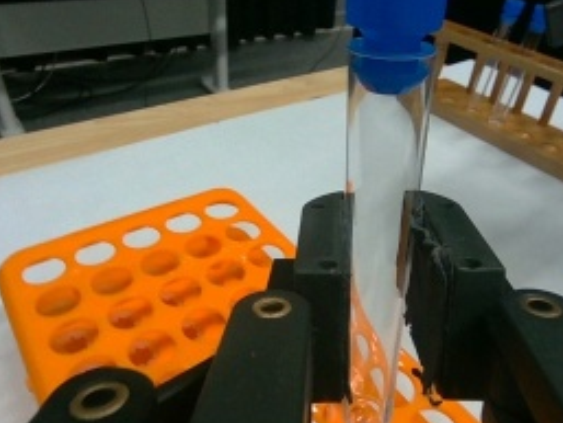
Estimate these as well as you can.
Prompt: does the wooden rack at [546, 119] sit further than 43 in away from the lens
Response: nope

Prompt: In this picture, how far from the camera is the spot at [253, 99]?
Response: 54.6 cm

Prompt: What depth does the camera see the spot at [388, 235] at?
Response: 8.1 cm

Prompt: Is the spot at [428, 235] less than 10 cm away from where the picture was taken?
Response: yep

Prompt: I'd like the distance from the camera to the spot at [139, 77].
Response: 206.8 cm

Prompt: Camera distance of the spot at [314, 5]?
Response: 257.7 cm

